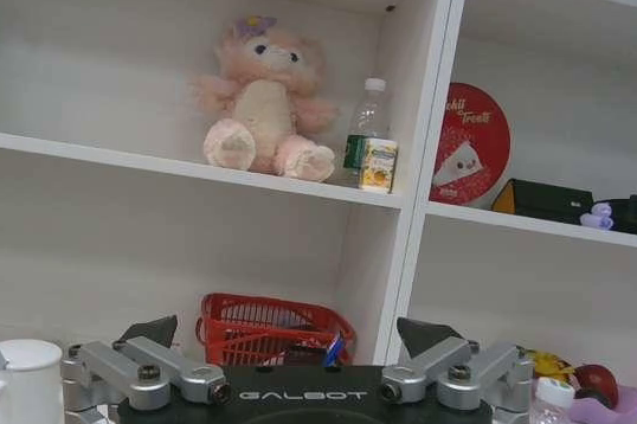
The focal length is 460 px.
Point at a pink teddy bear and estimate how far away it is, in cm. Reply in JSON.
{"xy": [265, 85], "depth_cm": 74.2}
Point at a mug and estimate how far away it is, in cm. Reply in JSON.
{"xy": [15, 411], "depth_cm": 50.3}
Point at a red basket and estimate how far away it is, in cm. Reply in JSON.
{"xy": [248, 328], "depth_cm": 69.7}
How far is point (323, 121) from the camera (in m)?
0.758
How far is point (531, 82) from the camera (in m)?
0.901
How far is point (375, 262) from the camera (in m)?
0.720
